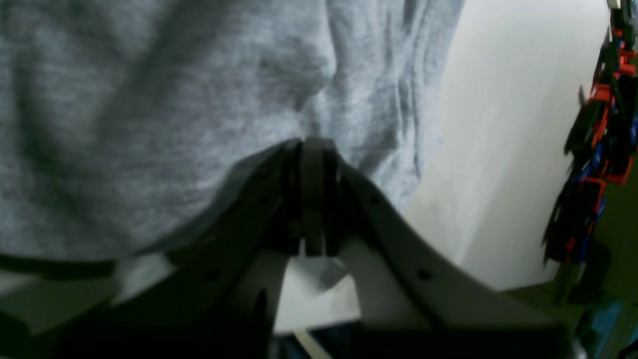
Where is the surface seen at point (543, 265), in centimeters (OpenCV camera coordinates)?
(40.3, 15.4, 48.9)

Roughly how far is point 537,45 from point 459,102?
0.107m

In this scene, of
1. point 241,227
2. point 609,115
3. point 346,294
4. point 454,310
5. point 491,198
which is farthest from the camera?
point 609,115

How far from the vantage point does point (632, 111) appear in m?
0.370

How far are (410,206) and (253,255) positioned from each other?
13.1cm

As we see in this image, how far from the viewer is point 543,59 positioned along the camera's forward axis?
0.742 ft

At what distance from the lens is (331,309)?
0.162 metres

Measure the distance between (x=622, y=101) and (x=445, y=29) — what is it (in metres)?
0.421

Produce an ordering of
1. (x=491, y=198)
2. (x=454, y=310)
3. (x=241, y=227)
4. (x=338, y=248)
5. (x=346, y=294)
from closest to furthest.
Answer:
(x=454, y=310) → (x=241, y=227) → (x=338, y=248) → (x=346, y=294) → (x=491, y=198)

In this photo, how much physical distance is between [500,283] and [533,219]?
0.099 meters

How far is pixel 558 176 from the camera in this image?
0.378 m

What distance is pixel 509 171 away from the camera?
263 millimetres

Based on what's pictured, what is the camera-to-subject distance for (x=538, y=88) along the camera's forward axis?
0.239 m

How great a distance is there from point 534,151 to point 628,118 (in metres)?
0.228

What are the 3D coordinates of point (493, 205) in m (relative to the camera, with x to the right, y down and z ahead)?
(0.172, 0.025, 0.269)

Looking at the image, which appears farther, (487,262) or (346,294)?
(487,262)

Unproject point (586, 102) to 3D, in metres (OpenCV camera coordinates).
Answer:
(0.351, -0.101, 0.353)

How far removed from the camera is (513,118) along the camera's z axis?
227 mm

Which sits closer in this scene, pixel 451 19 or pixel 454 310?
pixel 454 310

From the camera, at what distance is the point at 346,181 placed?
90 millimetres

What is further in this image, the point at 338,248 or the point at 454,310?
the point at 338,248

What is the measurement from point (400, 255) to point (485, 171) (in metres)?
0.204

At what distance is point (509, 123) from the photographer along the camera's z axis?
225mm
